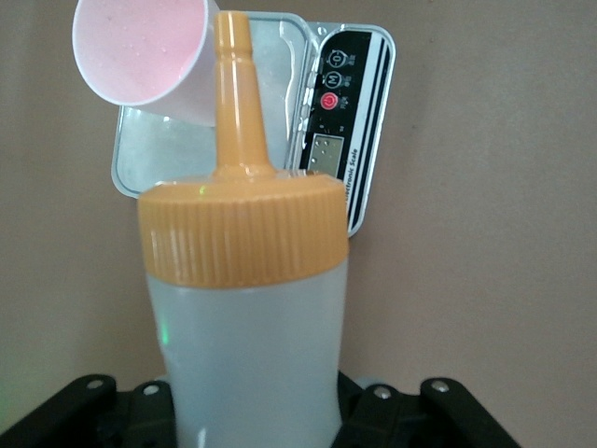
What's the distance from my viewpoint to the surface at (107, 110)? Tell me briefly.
Looks like 0.325 metres.

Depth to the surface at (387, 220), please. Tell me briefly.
Depth: 0.262 metres.

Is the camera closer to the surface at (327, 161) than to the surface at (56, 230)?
yes

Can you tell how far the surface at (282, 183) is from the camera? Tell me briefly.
Approximately 0.077 metres.

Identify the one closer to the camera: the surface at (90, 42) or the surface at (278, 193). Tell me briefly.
The surface at (278, 193), I think.

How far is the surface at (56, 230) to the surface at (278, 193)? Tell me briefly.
Around 0.360 metres.

